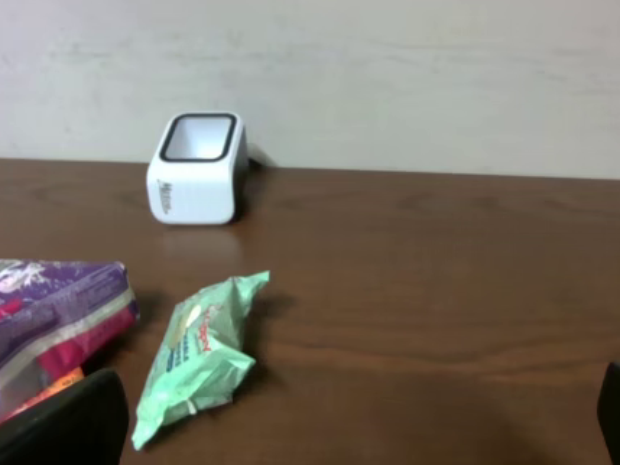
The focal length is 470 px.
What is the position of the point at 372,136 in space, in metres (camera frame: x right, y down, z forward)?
(0.078, -0.118, 0.574)

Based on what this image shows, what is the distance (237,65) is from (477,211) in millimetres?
326

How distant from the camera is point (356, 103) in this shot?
0.56 metres

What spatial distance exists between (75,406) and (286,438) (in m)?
0.21

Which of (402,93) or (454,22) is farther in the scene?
(402,93)

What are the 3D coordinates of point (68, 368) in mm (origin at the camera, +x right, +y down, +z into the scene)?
(-148, 84, 302)

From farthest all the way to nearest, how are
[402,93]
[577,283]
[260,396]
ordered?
[402,93] → [577,283] → [260,396]

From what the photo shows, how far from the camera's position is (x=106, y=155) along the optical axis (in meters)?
0.66

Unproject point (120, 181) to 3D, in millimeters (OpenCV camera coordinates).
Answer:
(-233, -64, 609)

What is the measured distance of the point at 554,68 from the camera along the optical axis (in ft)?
1.62

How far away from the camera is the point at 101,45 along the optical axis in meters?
0.59

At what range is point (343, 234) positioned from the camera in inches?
18.29

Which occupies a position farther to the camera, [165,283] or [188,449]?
[165,283]

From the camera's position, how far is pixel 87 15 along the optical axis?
0.57 meters

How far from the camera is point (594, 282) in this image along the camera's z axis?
0.37m

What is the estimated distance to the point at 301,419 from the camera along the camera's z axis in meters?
0.28

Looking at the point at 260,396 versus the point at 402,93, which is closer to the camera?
the point at 260,396

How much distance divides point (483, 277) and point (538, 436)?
15.5 cm

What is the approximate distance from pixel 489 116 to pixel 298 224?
0.26 meters

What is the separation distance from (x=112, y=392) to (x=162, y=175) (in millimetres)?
402

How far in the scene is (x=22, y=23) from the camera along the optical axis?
0.59 meters

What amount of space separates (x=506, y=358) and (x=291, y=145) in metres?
0.39

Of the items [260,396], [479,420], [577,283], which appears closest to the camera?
[479,420]
